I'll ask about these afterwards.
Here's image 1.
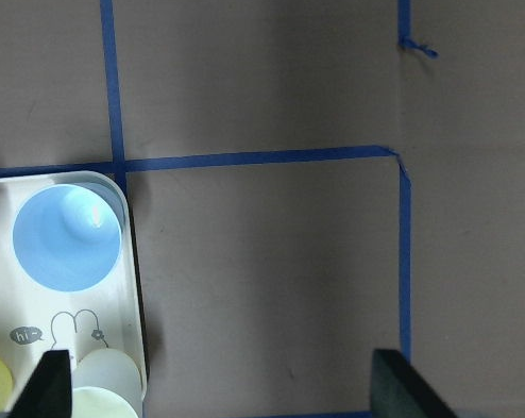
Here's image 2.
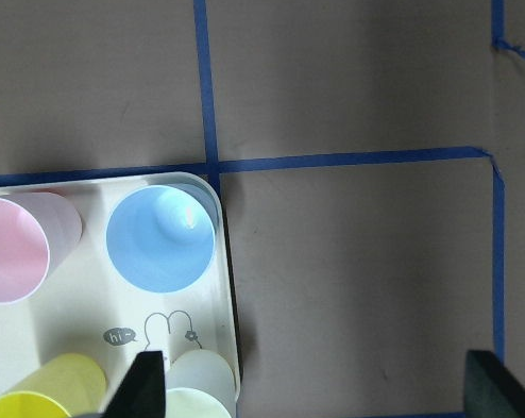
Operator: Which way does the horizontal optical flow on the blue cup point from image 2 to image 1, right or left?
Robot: left
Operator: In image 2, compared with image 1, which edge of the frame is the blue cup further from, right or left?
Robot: left
